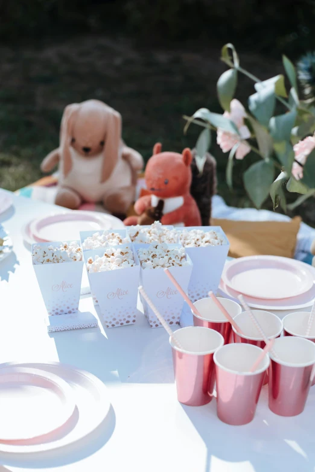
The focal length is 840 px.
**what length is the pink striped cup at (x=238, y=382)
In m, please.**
I'd say 0.11 m.

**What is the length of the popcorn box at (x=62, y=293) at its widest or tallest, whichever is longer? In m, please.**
close to 0.14 m

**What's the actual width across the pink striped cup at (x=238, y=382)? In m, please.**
Something like 0.06 m.

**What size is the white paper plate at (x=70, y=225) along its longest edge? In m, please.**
0.19 m, roughly.

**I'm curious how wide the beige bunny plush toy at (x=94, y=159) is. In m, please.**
About 0.26 m, judging by the image.

